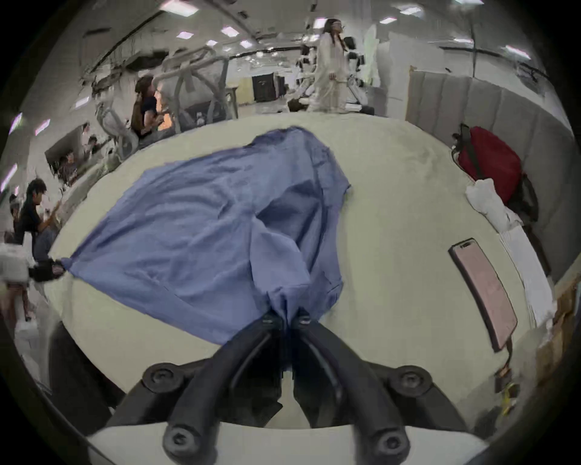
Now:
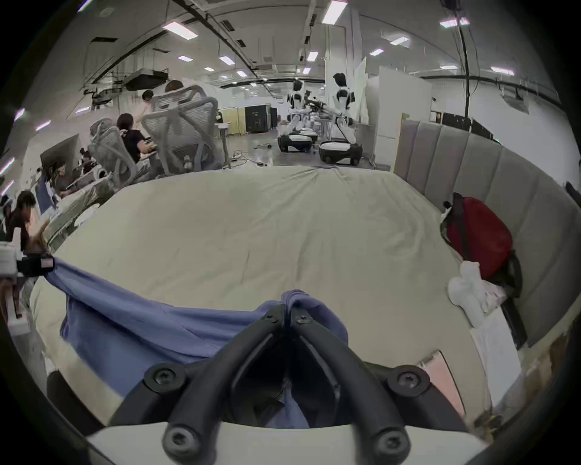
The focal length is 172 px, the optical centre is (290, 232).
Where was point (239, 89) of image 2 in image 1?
[244, 60]
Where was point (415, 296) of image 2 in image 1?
[436, 192]
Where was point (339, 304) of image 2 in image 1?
[361, 184]
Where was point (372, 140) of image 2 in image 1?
[384, 105]
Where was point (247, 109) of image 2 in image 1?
[254, 78]
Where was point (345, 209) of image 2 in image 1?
[359, 134]
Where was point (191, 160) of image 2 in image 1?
[203, 117]
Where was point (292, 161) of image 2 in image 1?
hidden
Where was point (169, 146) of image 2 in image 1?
[181, 105]
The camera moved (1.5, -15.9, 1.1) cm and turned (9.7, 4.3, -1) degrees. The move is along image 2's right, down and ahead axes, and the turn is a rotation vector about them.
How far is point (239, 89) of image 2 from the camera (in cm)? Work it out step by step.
In image 1: (244, 60)
Lens distortion: too large to triangulate
Depth ≈ 495.7 cm
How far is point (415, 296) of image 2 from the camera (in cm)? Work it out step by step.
In image 1: (436, 192)
Lens distortion: too large to triangulate
Depth ≈ 27.5 cm
